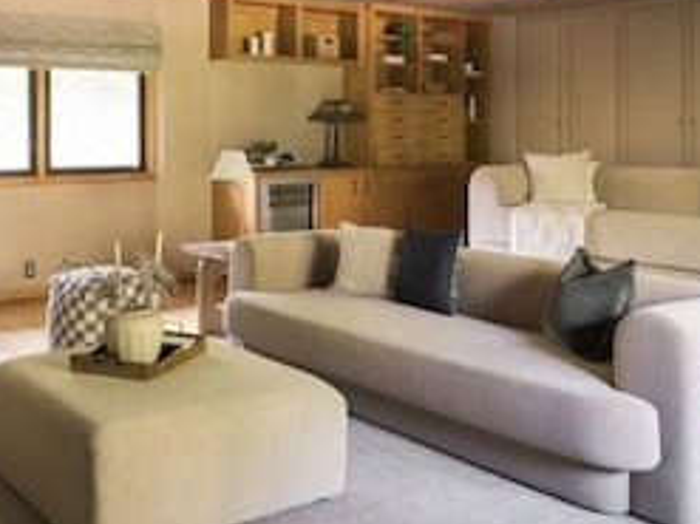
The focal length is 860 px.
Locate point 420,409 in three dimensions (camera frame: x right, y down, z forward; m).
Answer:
(0.24, 0.55, 3.52)

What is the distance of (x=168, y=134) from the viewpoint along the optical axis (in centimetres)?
682

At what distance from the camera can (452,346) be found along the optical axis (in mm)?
3380

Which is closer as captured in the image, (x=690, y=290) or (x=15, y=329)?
(x=690, y=290)

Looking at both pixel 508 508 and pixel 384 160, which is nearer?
pixel 508 508

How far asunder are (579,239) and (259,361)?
13.8ft

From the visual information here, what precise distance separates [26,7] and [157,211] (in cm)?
195

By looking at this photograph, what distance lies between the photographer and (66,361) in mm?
3000

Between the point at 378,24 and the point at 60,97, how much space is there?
306 cm

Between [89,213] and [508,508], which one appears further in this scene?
[89,213]

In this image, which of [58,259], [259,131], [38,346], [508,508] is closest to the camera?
[508,508]

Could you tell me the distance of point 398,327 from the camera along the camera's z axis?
3645 mm

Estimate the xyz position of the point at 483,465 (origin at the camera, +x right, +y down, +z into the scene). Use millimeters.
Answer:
(444, 706, 3346)

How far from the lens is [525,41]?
8.66 meters

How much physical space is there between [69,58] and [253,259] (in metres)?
2.70

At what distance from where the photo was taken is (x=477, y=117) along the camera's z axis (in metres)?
9.01

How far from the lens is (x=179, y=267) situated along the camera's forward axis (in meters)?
7.08

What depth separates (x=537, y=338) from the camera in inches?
142

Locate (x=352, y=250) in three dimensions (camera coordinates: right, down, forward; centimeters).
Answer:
(-1, -7, 435)

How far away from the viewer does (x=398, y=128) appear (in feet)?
26.6

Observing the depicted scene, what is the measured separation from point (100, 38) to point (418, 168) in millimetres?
3333

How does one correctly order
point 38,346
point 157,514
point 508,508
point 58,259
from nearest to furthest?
point 157,514 → point 508,508 → point 38,346 → point 58,259

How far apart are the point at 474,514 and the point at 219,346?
40.5 inches
